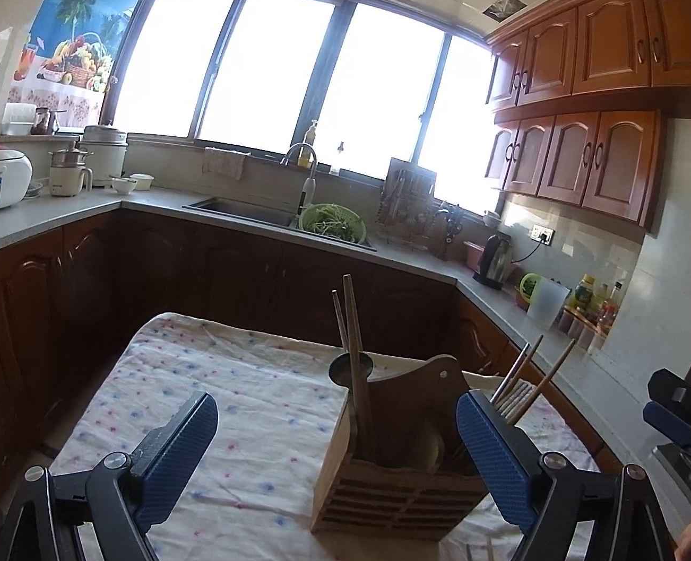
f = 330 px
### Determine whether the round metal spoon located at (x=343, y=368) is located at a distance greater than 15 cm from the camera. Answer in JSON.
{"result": true}

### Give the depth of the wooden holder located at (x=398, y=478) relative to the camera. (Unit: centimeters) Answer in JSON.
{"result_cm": 21.1}

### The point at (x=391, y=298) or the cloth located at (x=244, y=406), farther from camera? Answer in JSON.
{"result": "point at (x=391, y=298)"}

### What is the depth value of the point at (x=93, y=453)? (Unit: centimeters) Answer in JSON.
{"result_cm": 22.1}

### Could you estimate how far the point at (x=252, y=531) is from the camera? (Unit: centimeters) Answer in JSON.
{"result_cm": 21.8}

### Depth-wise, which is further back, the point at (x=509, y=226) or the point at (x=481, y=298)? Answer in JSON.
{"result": "point at (x=509, y=226)"}

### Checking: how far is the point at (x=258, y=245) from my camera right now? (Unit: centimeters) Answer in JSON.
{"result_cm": 118.4}

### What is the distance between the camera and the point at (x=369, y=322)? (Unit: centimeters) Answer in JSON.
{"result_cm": 132.8}

